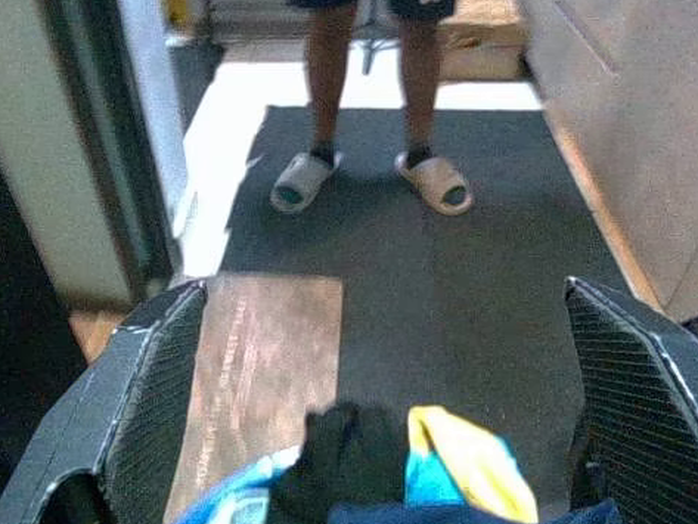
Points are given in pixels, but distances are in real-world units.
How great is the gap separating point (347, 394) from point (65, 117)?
2.125ft

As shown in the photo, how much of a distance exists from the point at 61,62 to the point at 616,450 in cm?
92.6

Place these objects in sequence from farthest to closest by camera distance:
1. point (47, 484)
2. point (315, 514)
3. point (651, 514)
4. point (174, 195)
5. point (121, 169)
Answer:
point (174, 195) → point (121, 169) → point (315, 514) → point (651, 514) → point (47, 484)

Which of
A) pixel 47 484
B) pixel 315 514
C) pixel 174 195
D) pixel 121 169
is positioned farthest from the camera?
pixel 174 195

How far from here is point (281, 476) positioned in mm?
429

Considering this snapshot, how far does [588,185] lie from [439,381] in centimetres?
70.6

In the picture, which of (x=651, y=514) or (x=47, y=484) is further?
(x=651, y=514)

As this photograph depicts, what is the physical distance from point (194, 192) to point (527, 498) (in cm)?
109.2

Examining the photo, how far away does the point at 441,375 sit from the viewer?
1090mm

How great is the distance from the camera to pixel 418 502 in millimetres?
417

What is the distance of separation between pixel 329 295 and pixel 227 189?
0.442 metres

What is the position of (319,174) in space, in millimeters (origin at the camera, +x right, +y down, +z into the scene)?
(-73, -210, 1451)

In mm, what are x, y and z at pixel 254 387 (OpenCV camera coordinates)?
(-167, 220, 1060)

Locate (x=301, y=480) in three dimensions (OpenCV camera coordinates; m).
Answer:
(-0.033, 0.148, 0.416)

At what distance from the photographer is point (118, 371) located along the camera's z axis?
8.1 cm

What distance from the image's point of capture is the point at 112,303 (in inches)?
45.17

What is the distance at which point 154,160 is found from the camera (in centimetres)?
109.9

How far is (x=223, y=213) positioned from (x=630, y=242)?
35.19 inches

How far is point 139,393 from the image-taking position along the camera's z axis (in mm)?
78

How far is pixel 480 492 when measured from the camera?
1.366ft

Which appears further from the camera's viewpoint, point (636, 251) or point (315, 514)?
point (636, 251)

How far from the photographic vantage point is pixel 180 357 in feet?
0.318

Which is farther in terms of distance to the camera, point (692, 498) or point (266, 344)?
point (266, 344)
